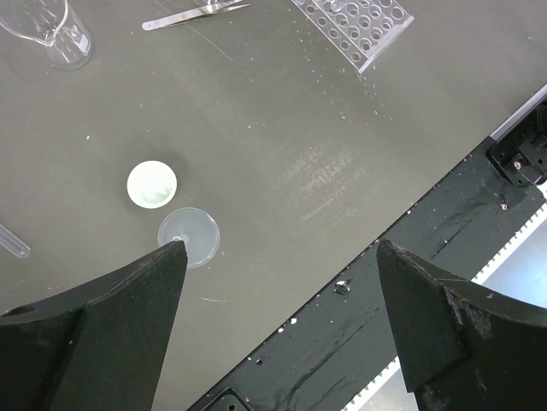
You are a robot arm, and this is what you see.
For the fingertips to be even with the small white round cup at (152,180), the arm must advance 0.143 meters.
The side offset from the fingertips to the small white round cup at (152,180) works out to 0.123 meters to the left.
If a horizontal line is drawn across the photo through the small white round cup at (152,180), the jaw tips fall below it.
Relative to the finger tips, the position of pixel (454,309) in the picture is lower.
